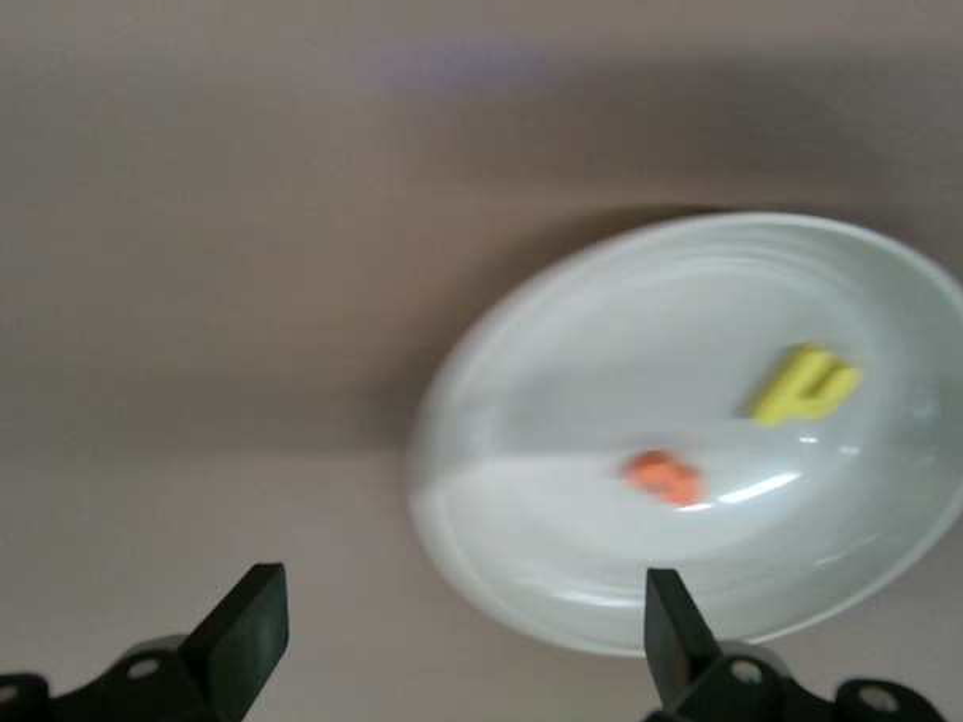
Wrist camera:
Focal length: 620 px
the beige plate at (524, 387) left-right relation to gripper: Right
axial distance tip to the beige plate at (524, 387): 60 millimeters
